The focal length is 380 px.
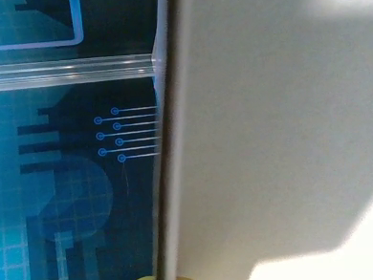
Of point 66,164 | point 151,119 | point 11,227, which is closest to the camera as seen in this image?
point 11,227

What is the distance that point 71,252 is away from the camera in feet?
2.325

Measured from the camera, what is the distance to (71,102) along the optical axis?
819mm

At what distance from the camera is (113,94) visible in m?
0.847

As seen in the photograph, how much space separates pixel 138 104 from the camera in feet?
2.792

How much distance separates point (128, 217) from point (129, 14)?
40.0cm

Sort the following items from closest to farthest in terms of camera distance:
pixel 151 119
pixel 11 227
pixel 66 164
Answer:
pixel 11 227 < pixel 66 164 < pixel 151 119

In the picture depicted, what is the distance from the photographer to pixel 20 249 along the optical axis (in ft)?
2.271

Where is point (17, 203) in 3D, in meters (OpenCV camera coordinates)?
(-0.338, 0.126, 0.721)

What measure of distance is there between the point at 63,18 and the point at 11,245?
44.4 centimetres

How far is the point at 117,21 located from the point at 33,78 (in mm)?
235

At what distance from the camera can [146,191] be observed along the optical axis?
78.4cm

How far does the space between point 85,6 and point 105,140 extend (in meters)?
0.272

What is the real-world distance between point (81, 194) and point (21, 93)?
265 millimetres

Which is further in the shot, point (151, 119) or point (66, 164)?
point (151, 119)

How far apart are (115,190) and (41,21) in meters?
0.357

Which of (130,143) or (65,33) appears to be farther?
(130,143)

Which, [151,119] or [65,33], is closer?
[65,33]

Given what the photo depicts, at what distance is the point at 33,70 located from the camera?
2.637ft

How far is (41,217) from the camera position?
2.365 ft

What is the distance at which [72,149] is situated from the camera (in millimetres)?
782

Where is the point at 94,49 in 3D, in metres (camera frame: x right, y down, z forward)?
(-0.198, -0.194, 0.807)

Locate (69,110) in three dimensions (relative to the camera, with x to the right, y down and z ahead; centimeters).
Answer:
(-25.8, -6.5, 81.1)
